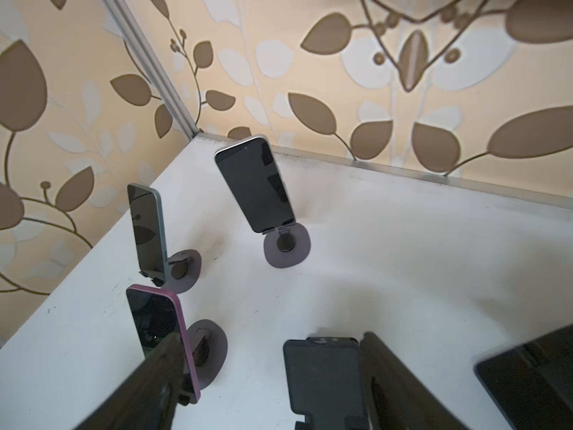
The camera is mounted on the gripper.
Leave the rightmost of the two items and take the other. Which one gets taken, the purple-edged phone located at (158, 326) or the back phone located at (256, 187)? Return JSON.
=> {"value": "the purple-edged phone"}
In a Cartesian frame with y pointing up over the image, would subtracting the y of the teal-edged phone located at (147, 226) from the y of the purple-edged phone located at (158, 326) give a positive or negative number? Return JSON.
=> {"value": "negative"}
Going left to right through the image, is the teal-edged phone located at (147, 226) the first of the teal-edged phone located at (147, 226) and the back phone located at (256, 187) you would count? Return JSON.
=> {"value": "yes"}
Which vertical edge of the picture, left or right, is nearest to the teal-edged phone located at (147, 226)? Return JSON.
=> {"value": "left"}
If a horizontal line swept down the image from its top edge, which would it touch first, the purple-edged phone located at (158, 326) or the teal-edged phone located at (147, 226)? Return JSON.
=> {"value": "the teal-edged phone"}
